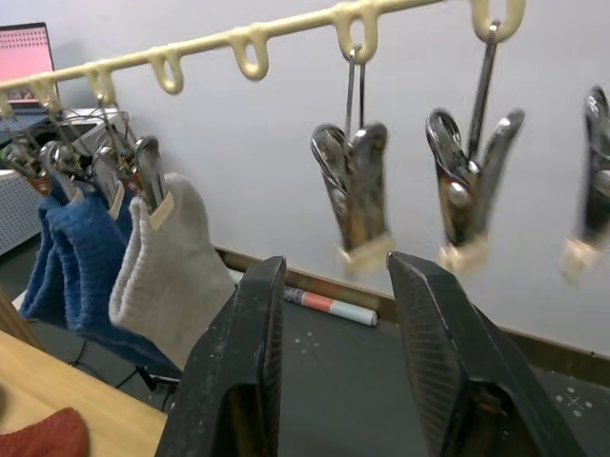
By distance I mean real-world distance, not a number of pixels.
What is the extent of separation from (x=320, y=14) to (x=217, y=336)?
0.121 meters

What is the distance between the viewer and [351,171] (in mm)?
151

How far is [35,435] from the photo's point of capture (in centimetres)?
28.5

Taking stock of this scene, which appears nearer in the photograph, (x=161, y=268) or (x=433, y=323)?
(x=433, y=323)

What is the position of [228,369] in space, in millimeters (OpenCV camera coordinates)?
(-13, 23, 61)

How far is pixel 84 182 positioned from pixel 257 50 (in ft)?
0.447

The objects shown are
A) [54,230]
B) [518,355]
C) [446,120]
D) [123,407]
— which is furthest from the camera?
[123,407]

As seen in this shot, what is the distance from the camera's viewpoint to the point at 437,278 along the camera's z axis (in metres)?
0.079

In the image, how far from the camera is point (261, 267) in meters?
0.089

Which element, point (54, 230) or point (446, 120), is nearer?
point (446, 120)

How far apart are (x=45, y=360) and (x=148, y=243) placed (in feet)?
0.762

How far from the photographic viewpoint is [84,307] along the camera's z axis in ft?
0.733

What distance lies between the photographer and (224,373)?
0.060 m

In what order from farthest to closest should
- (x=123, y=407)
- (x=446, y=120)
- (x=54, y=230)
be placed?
(x=123, y=407), (x=54, y=230), (x=446, y=120)

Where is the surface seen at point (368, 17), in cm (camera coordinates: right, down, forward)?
(2.3, -7.6, 13.4)

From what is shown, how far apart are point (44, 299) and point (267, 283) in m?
0.234

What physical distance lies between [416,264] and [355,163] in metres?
0.069

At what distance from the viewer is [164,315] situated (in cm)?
22.6

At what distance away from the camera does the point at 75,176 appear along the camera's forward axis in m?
0.214

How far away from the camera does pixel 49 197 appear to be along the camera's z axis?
227 millimetres

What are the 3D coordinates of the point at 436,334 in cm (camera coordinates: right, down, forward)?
(2.5, 2.0, 7.0)

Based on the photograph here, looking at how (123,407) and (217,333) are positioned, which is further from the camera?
(123,407)
